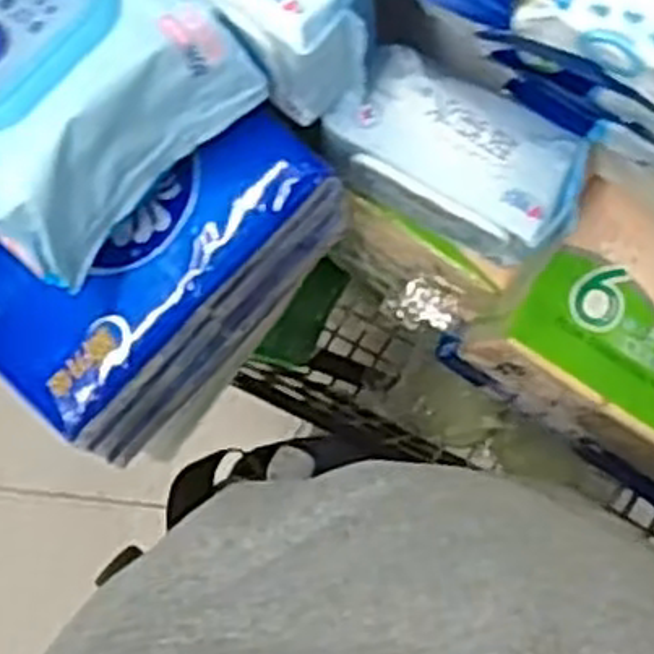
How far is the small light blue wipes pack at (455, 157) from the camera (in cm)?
46.9
